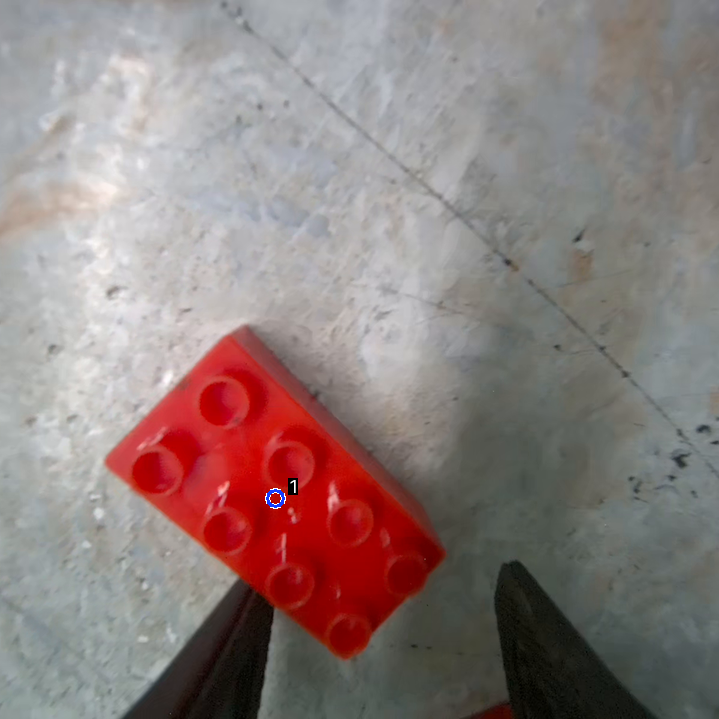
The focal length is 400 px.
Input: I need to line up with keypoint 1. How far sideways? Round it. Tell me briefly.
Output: From here, 2 cm to the left.
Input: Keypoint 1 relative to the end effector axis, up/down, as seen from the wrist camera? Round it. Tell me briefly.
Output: 3 cm up relative to the gripper axis.
